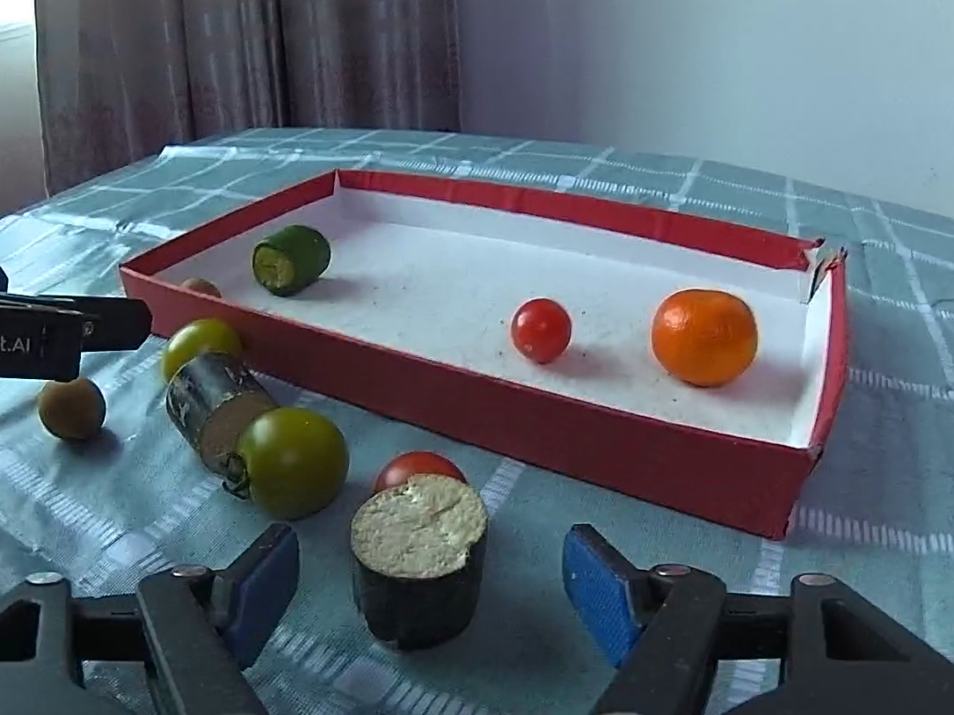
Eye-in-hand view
Between the red tomato at (542, 328) and the orange at (703, 331), which is tinier in actual size?
a) the orange
b) the red tomato
b)

Is the green tomato at (294, 451) too wide for the jaws at an opening of 3 inches?
a) Yes
b) No
b)

in this photo, which way does the orange at (703, 331) have to slide to end up at the green tomato at (294, 451): right or left?
a) left
b) right
a)

The green tomato at (294, 451) is fixed in place; which horizontal direction should the red tomato at (542, 328) be shifted to reach it?
a) left
b) right
a)

In the image, is the orange at (703, 331) down or up with respect to the green tomato at (294, 451)?
a) down
b) up
b)

